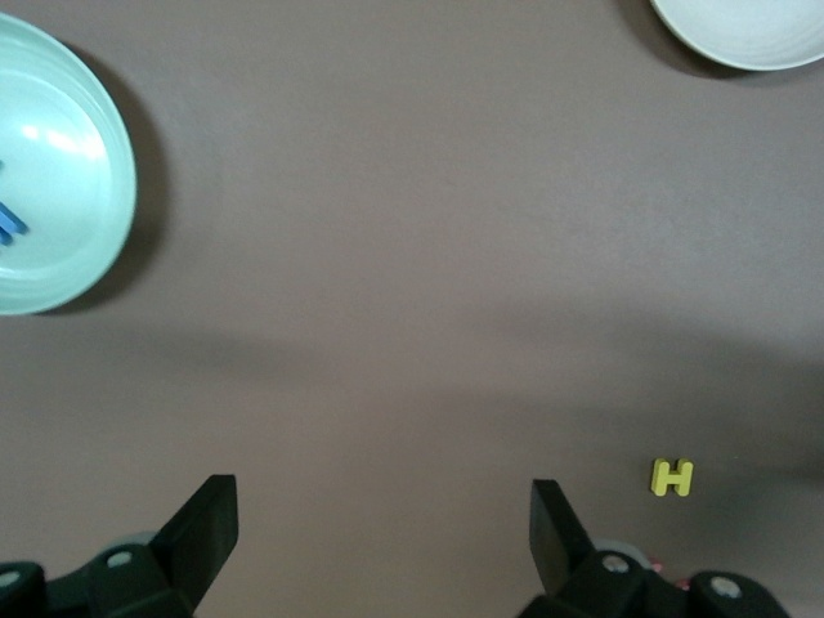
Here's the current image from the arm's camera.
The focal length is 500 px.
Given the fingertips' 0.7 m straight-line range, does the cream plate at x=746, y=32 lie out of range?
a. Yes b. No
b.
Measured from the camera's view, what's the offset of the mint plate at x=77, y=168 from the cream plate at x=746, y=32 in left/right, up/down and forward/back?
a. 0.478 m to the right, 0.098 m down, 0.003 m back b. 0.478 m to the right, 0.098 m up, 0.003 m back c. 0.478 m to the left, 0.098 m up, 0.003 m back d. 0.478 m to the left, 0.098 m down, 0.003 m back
d.
